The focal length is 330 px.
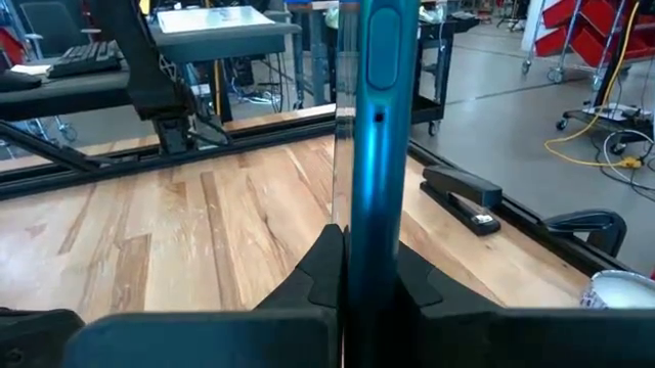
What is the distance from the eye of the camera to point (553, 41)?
3.63m

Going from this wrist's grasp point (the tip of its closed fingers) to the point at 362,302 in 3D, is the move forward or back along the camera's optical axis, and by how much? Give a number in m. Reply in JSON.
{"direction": "back", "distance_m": 0.038}

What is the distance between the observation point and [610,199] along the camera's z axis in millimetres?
1865

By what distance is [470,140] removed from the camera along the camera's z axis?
2.57m

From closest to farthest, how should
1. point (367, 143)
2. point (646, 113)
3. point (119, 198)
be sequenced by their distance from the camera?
point (367, 143)
point (119, 198)
point (646, 113)

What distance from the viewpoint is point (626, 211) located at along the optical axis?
1772 mm

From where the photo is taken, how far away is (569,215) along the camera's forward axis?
0.36 m

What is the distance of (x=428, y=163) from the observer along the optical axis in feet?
1.74

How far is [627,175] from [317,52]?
87.50 inches

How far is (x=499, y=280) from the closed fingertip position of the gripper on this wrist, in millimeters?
289

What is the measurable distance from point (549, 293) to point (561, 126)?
9.764 feet

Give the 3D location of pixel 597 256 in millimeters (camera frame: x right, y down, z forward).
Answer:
(274, 73, 332)

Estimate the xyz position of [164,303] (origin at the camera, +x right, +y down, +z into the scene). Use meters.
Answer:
(-0.158, 0.116, 0.323)

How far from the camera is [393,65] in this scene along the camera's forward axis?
0.06 meters

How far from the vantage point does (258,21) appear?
2.984 feet

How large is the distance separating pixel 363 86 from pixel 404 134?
1.2cm

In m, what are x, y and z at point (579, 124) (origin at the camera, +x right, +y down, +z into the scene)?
(2.125, -0.500, 2.755)

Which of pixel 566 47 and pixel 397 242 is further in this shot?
pixel 566 47

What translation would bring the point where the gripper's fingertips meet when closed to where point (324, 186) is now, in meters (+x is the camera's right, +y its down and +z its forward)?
(-0.012, -0.015, 0.389)

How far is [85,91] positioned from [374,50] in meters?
0.91

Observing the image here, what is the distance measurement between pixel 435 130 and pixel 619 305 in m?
2.60

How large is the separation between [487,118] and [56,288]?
125.62 inches

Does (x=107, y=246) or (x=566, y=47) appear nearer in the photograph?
(x=107, y=246)

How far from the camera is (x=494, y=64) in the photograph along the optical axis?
176.38 inches

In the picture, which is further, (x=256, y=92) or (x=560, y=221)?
(x=256, y=92)

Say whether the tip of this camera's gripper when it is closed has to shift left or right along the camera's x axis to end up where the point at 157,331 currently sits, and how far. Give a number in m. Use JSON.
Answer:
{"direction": "left", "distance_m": 0.028}

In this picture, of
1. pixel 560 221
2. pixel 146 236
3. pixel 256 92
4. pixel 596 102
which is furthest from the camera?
pixel 256 92
